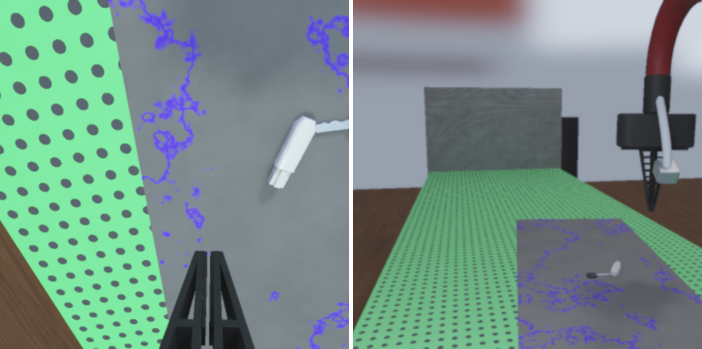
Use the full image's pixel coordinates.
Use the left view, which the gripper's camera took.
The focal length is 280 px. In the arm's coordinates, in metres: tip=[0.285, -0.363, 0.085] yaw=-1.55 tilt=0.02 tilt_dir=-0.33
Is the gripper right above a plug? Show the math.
Plug: pixel (292, 151)
Where the gripper would land: (209, 139)
Offset right in the picture ≈ 0.059 m
Offset up in the picture ≈ -0.004 m
Picture right, in the arm's axes = (cos(yaw), sin(yaw)) = (cos(-1.55), sin(-1.55)) = (0.021, -1.000)
Picture up, in the arm's axes = (-sin(yaw), cos(yaw)) = (1.000, 0.021)
Move = offset right × picture right + offset up × picture up = 0.059 × (0.021, -1.000) + (-0.004) × (1.000, 0.021) = (-0.003, -0.059) m
New position = tip + move = (0.285, -0.363) + (-0.003, -0.059) = (0.282, -0.422) m
Length of the move = √((-0.003)² + (-0.059)²) = 0.059 m
Lined up (within 0.02 m)? 0.059 ≥ 0.02, so no
